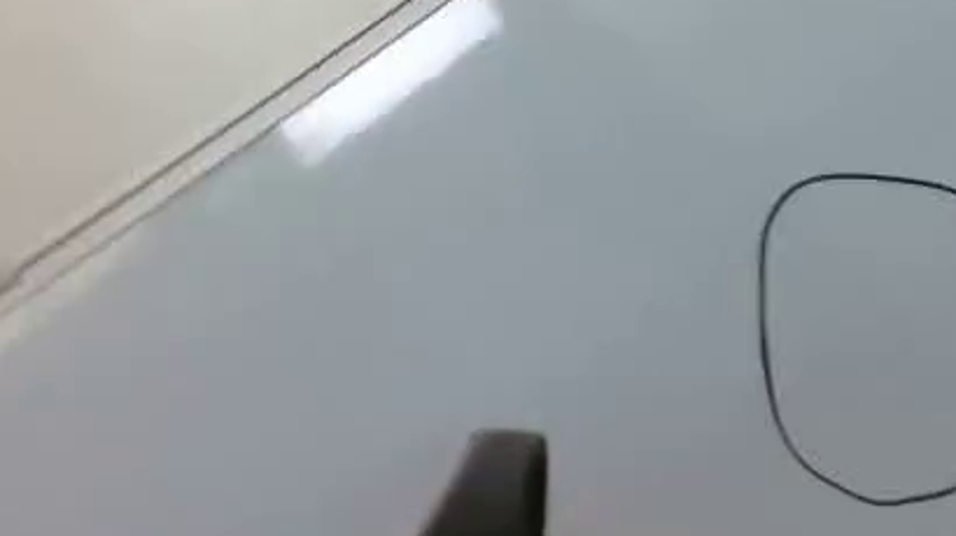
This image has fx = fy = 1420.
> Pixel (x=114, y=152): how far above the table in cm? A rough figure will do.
0 cm
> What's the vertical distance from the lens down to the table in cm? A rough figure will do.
41 cm
